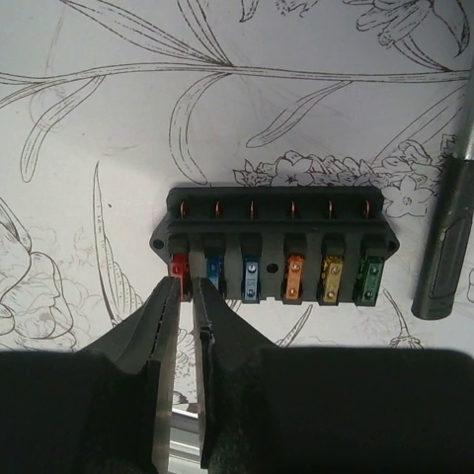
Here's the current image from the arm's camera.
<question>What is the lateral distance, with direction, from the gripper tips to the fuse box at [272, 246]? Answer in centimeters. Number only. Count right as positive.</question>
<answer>3.9</answer>
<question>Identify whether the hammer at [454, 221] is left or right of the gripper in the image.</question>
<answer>right</answer>
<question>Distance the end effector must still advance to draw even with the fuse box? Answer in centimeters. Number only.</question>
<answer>1.9</answer>
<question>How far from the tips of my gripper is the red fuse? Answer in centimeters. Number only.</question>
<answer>1.7</answer>
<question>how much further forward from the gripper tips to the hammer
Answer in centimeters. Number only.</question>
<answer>2.6</answer>
